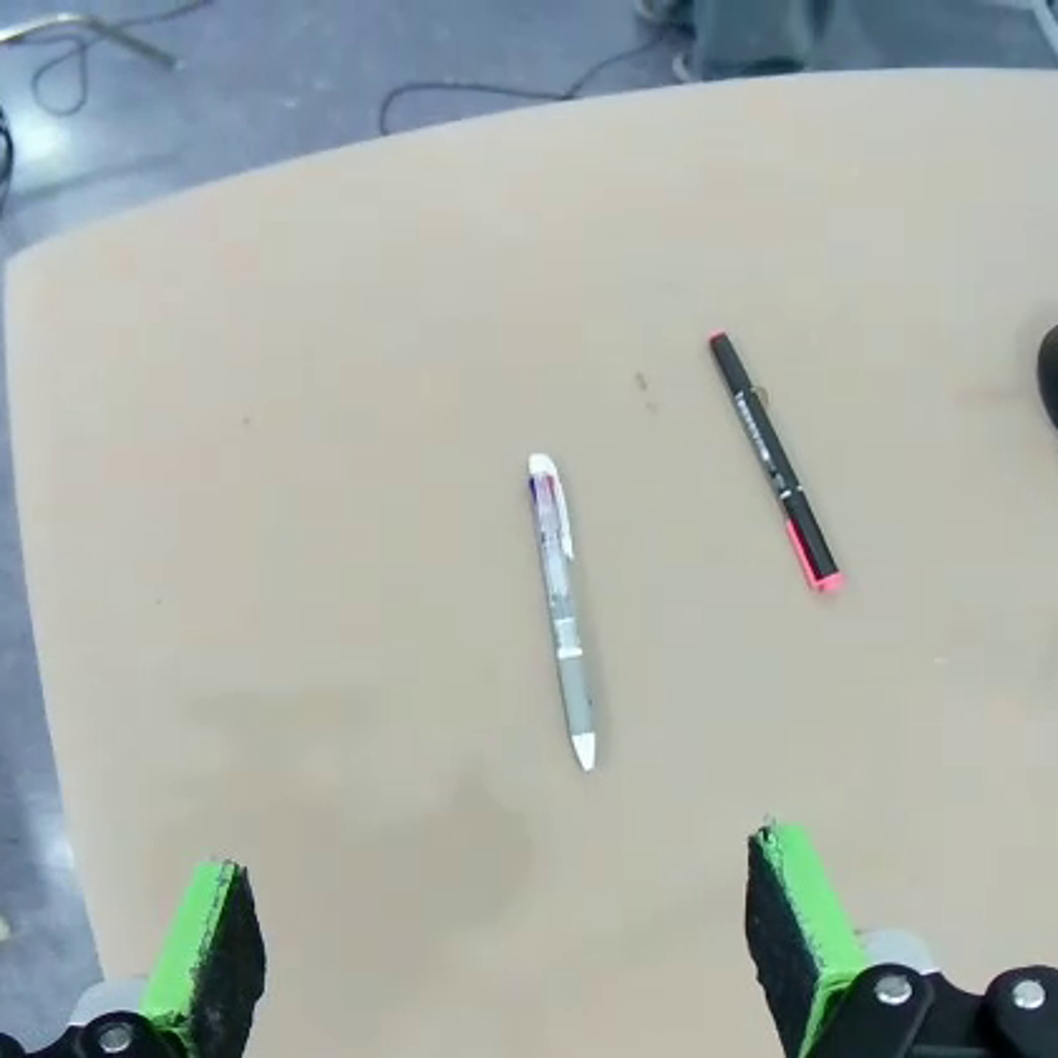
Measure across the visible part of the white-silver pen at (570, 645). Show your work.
Real size ≈ 14.1 cm
Opposite edges: (541, 455), (590, 769)
Size in the image = sqrt((590 - 541)^2 + (769 - 455)^2) = 318 px
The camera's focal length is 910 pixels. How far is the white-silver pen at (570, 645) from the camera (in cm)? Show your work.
Depth = focal length * real size / size in the image = 910 * 14.1 / 318 = 40.3 cm
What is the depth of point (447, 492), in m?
0.416
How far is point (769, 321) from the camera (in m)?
0.416
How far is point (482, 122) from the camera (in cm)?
43.6
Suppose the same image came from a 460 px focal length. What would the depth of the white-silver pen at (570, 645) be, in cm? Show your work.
Depth = focal length * real size / size in the image = 460 * 14.1 / 318 = 20.4 cm
